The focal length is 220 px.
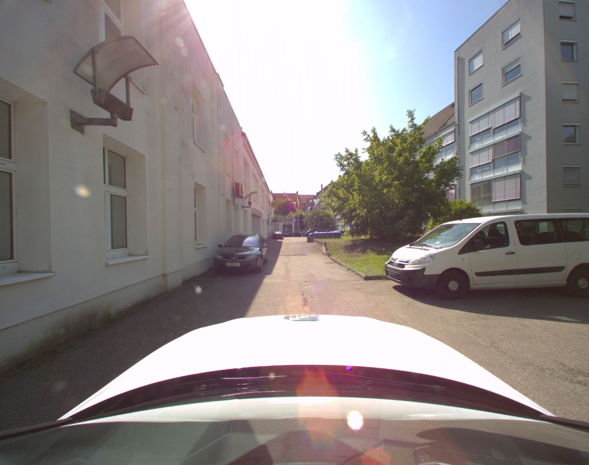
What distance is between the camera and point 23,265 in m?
2.99

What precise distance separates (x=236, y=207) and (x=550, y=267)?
14.0 meters

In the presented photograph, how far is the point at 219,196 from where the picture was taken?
399 inches

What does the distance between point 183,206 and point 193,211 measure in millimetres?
1986

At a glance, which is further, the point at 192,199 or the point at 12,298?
the point at 192,199

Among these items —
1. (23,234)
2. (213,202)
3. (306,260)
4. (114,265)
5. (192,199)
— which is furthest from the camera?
(306,260)

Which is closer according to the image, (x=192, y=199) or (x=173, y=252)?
(x=173, y=252)

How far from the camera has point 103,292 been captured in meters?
3.79

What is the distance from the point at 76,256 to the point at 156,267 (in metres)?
2.12

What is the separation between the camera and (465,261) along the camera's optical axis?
492cm

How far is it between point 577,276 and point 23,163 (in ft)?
34.5

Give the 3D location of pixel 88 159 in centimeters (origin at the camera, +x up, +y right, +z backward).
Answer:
(114, -339, -356)

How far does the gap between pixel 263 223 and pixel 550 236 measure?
97.9 ft

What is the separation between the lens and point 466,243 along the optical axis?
4969mm

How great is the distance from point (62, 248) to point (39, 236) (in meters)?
0.28

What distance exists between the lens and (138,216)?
197 inches

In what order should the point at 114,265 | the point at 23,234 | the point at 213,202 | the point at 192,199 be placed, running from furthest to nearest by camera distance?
1. the point at 213,202
2. the point at 192,199
3. the point at 114,265
4. the point at 23,234

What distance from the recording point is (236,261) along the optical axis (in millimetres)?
7674

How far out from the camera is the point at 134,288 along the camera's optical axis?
4.59 metres

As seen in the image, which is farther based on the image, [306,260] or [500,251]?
[306,260]

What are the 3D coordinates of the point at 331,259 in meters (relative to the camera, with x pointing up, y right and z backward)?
(-1.55, 1.86, -12.30)

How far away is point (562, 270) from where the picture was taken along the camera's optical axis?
502 centimetres

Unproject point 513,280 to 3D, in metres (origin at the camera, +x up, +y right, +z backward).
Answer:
(-1.10, 4.89, -5.01)
